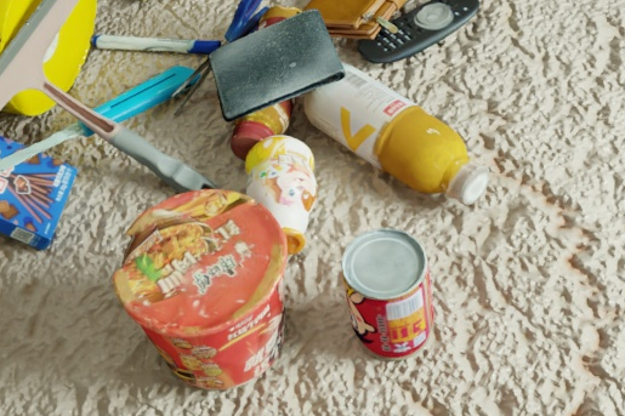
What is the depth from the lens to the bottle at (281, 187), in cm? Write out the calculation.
Edge pixels: (285, 135), (289, 254)
True size across the line of sight ≈ 10.6 cm
Size in pixels = √((289 − 285)² + (254 − 135)²) = 119 px
Focal length ≈ 1110 px
Depth = focal length × true size ÷ size in pixels = 1110 × 10.6 ÷ 119 = 98.9 cm
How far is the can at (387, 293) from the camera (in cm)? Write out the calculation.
Edge pixels: (379, 229), (400, 358)
True size across the line of sight ≈ 10.2 cm
Size in pixels = √((400 − 379)² + (358 − 229)²) = 131 px
Depth = focal length × true size ÷ size in pixels = 1110 × 10.2 ÷ 131 = 86.4 cm
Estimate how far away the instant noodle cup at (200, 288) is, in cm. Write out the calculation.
Edge pixels: (205, 188), (205, 389)
True size across the line of sight ≈ 16.1 cm
Size in pixels = 389 − 188 = 201 px
Depth = focal length × true size ÷ size in pixels = 1110 × 16.1 ÷ 201 = 88.9 cm
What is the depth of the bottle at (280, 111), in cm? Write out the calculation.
Edge pixels: (283, 6), (244, 159)
True size across the line of sight ≈ 15.5 cm
Size in pixels = √((283 − 244)² + (159 − 6)²) = 158 px
Depth = focal length × true size ÷ size in pixels = 1110 × 15.5 ÷ 158 = 108.9 cm
